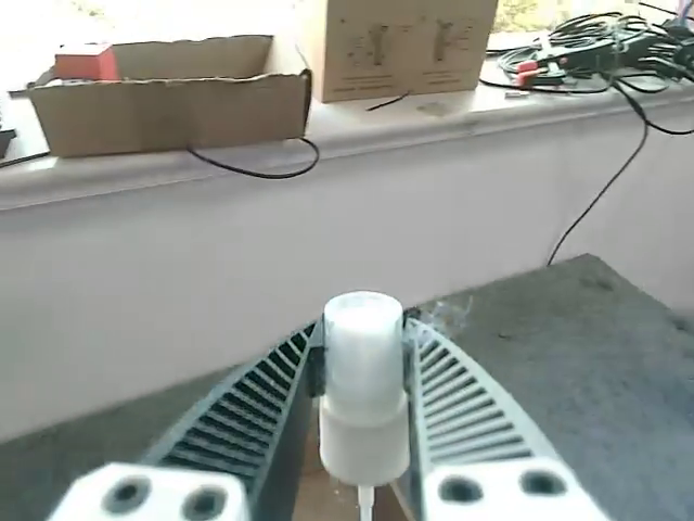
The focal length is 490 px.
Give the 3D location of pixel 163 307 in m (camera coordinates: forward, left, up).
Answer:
(0.470, 0.175, -0.046)

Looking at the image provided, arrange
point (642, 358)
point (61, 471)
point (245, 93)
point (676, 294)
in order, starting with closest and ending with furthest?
point (245, 93), point (61, 471), point (642, 358), point (676, 294)

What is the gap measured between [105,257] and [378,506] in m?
0.314

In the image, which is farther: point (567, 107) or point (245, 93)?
point (567, 107)

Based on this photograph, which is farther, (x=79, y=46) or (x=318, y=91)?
(x=318, y=91)

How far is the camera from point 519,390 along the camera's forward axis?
1.763 feet

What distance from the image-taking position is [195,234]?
0.449 metres

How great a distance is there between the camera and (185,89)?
0.345 meters

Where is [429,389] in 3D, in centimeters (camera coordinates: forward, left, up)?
(10.4, -1.8, -2.7)

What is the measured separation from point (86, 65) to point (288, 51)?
151mm

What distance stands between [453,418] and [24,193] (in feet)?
1.205

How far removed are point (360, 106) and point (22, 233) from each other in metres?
0.319

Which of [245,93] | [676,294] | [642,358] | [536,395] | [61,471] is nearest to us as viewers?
[245,93]

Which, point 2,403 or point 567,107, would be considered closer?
point 2,403

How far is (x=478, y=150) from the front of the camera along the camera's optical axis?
0.556m

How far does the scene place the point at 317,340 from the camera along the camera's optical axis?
13.0cm

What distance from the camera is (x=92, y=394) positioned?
18.96 inches

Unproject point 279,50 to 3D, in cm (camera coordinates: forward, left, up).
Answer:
(42.6, 5.8, 18.1)

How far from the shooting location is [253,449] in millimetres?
90

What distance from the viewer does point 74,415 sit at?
0.483 meters

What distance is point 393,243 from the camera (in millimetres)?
571

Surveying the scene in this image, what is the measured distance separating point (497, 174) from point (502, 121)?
81 millimetres

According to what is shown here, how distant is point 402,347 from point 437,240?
48.7 cm
